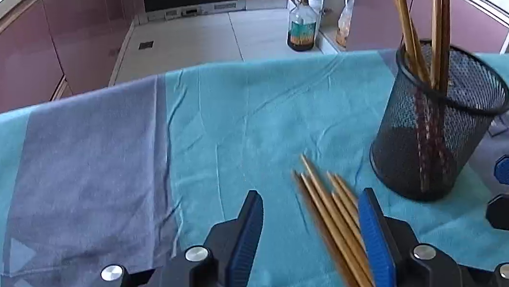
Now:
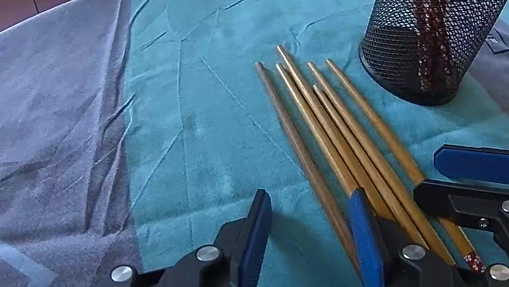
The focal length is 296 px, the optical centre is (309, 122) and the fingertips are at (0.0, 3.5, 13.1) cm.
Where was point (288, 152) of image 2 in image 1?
[312, 251]
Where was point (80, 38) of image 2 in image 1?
[122, 132]
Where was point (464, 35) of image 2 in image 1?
[460, 141]
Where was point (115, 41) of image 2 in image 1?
[156, 141]
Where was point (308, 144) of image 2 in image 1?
[328, 243]
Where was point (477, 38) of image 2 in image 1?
[472, 141]
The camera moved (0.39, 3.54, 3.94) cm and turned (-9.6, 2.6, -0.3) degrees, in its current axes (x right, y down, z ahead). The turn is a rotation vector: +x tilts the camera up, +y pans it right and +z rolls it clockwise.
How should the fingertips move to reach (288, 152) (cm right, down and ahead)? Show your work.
Match in image 1: (312, 251)
Lens distortion: too large to triangulate
Depth ≈ 13.9 cm
Right of the camera = (x − centre x) × depth / focal length = (288 − 309) × 13.9 / 296 = -1.0 cm
Down from the camera = (y − centre y) × depth / focal length = (152 − 122) × 13.9 / 296 = 1.4 cm
From the fingertips = (right, down, depth) − fingertips = (-1.0, 1.4, 13.9) − (0.0, 3.5, 13.1) = (-1.0, -2.1, 0.8) cm
Would the fingertips close on that exact spot? maybe
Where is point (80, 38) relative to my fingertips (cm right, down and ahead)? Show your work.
Match in image 1: (122, 132)
Lens distortion: too large to triangulate
Depth ≈ 16.4 cm
Right of the camera ≈ -17.0 cm
Down from the camera ≈ -6.3 cm
From the fingertips = (right, down, depth) − fingertips = (-17.0, -6.3, 16.4) − (0.0, 3.5, 13.1) = (-17.0, -9.8, 3.3) cm
Would the fingertips close on that exact spot? no
